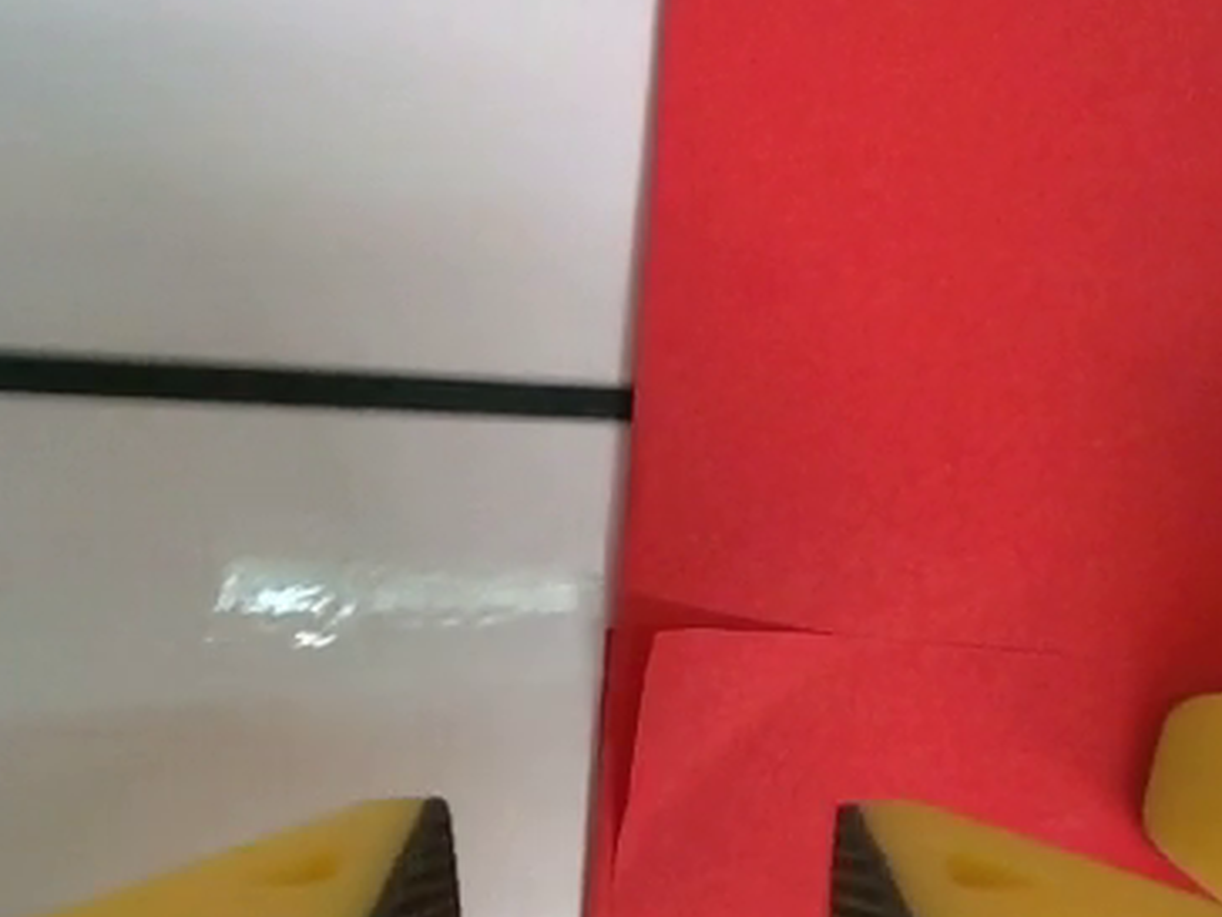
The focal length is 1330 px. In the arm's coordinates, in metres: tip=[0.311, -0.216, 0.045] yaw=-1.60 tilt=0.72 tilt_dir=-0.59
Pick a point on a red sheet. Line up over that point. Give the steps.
Red sheet: at (1106, 310)
Where the gripper would land: (479, 780)
Offset right in the image ~ 0.079 m
Offset up in the image ~ 0.051 m
Image right, in the arm's axes = (cos(yaw), sin(yaw)) = (cos(-1.60), sin(-1.60)) = (-0.029, -1.000)
Image up, in the arm's axes = (-sin(yaw), cos(yaw)) = (1.000, -0.029)
Move = offset right * image right + offset up * image up = 0.079 * (-0.029, -1.000) + 0.051 * (1.000, -0.029) = (0.049, -0.080) m
Target = tip + move = (0.311, -0.216) + (0.049, -0.080) = (0.360, -0.296) m
Distance to move = sqrt(0.049**2 + (-0.080)**2) = 0.094 m
Lined up before the move (within 0.02 m)? 0.094 >= 0.02, so no
